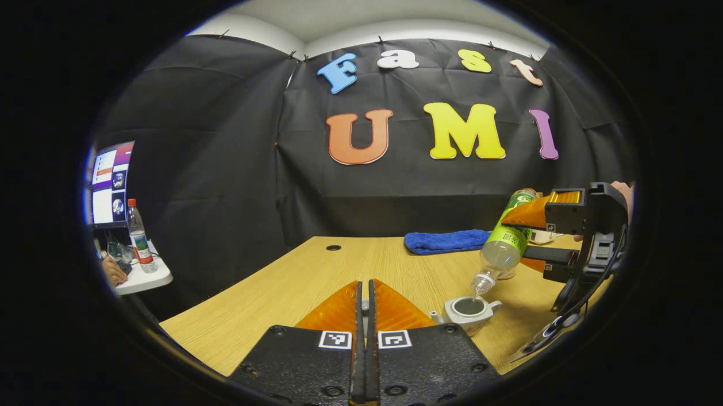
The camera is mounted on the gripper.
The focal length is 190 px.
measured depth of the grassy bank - not visible
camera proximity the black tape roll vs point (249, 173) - no black tape roll visible
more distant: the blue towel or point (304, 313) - the blue towel
